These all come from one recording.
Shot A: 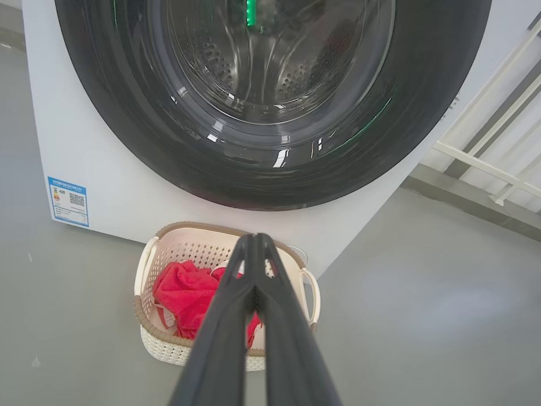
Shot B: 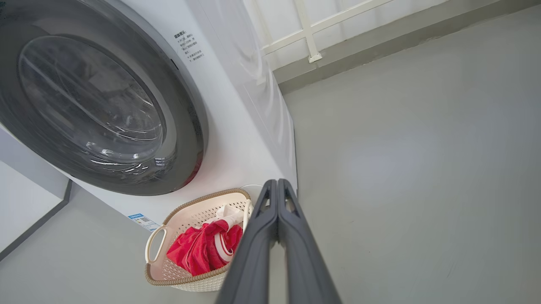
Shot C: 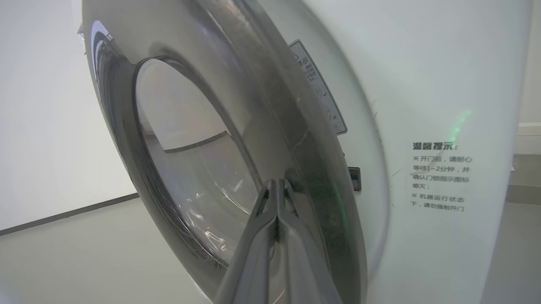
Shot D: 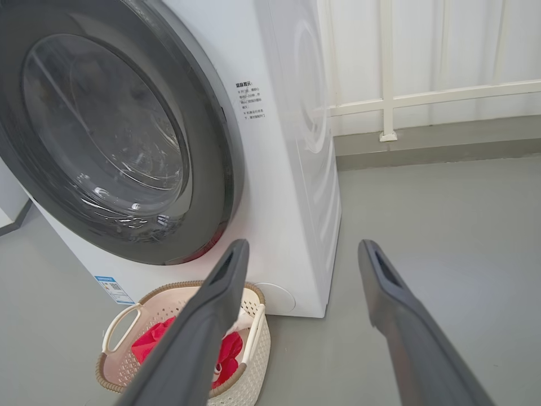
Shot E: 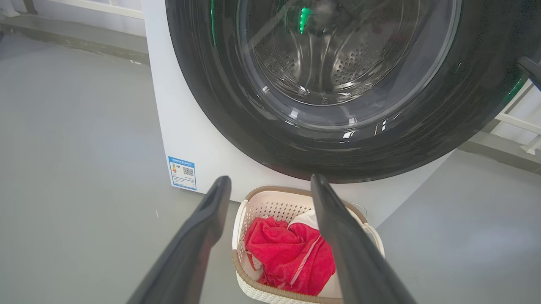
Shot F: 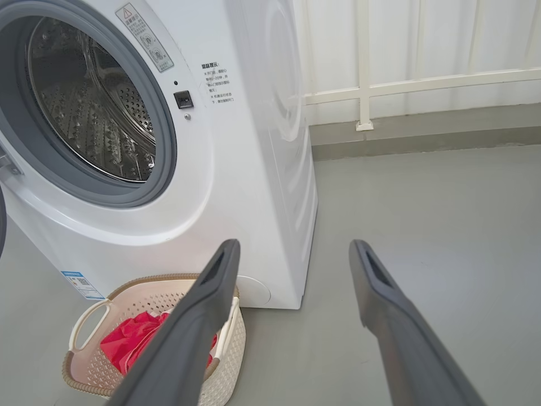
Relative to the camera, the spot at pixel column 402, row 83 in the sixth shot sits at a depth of 119.0 cm.
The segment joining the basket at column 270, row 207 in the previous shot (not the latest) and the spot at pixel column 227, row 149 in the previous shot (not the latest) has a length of 18.3 cm.
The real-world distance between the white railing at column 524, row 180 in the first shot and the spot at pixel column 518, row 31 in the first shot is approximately 152.1 cm.
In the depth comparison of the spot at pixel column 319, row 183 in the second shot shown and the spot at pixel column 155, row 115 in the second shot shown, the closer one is the spot at pixel column 155, row 115 in the second shot shown.
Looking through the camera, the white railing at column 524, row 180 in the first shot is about 145.5 cm away.
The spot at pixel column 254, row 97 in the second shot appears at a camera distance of 50.5 cm.
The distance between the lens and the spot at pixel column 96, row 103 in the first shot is 35.9 cm.
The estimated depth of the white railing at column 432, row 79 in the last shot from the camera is 116.0 cm.
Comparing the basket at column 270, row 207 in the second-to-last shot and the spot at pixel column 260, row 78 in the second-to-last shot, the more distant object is the basket at column 270, row 207 in the second-to-last shot.
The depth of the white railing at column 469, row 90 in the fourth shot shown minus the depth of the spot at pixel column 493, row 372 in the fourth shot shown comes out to 68.2 cm.
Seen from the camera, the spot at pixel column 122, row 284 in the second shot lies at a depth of 74.9 cm.
